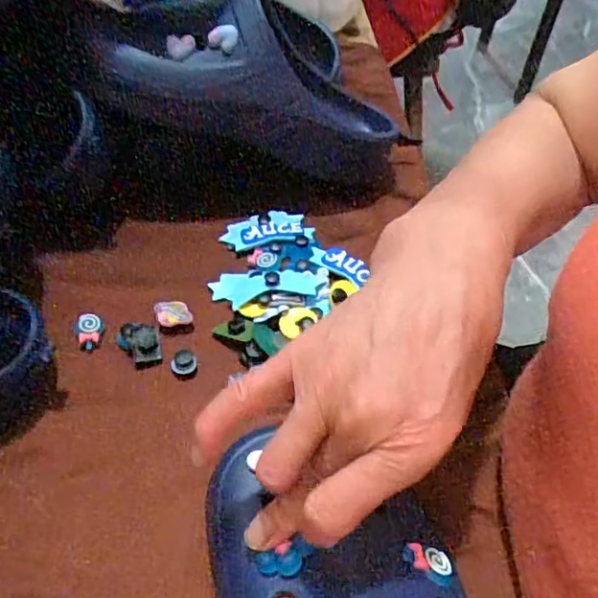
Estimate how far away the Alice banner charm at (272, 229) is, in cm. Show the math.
Edge pixels: (220, 242), (311, 227)
Real size ≈ 7.0 cm
Size in the image = √((311 − 220)² + (242 − 227)²) = 92 px
Focal length ≈ 580 px
Distance from the camera = focal length × real size ÷ size in the image = 580 × 7.0 ÷ 92 = 44.1 cm
